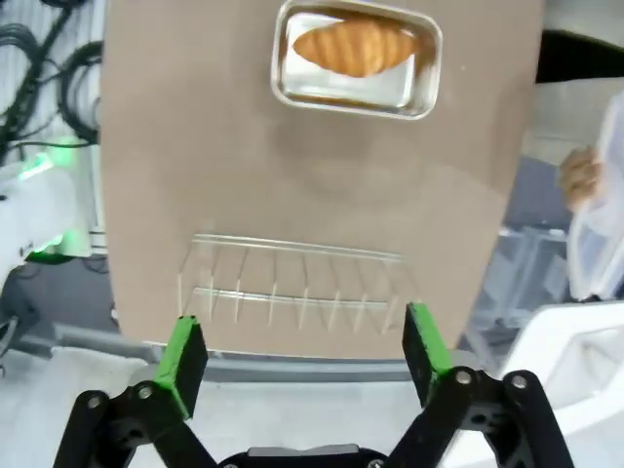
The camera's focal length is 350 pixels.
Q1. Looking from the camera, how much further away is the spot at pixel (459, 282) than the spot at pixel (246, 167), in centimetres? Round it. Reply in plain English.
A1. About 10 centimeters further away.

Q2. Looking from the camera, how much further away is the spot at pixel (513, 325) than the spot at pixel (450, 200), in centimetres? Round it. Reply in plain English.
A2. About 121 centimeters further away.

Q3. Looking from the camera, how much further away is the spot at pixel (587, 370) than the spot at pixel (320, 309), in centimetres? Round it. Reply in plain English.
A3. About 19 centimeters further away.

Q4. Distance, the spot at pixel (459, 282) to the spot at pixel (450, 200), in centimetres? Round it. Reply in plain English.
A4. Just about 15 centimeters.

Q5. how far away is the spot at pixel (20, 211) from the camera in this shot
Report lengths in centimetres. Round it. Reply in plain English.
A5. Around 42 centimeters.

